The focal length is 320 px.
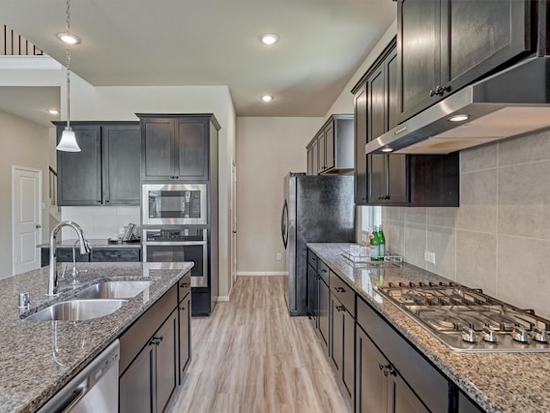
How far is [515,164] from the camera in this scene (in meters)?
1.50

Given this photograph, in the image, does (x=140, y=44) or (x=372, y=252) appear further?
(x=140, y=44)

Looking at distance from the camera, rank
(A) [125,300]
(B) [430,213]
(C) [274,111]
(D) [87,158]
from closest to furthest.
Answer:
(A) [125,300], (B) [430,213], (D) [87,158], (C) [274,111]

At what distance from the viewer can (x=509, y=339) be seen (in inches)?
43.2

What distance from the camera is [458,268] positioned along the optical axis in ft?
6.34

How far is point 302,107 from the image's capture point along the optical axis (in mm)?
5497

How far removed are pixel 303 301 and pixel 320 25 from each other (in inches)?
119

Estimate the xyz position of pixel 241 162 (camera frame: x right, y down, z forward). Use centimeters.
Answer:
(-65, -85, 608)

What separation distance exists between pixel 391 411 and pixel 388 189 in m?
1.32

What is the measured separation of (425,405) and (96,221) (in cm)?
463

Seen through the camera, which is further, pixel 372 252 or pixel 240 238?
pixel 240 238

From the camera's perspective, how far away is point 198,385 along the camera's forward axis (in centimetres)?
247

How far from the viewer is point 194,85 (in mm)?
4486

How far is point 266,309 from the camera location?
4225mm

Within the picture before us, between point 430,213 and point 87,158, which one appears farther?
point 87,158

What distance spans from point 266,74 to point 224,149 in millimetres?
1164

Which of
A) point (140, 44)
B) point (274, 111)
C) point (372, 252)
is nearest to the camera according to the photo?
point (372, 252)

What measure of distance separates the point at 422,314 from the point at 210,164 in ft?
10.3

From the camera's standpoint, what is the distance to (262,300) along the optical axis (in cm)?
463

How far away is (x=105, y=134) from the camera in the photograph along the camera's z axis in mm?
4206

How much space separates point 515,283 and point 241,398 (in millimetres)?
1902

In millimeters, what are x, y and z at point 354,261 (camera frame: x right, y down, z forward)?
(639, 446, 2590)

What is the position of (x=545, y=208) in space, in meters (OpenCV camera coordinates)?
(1.11, 0.01, 1.34)
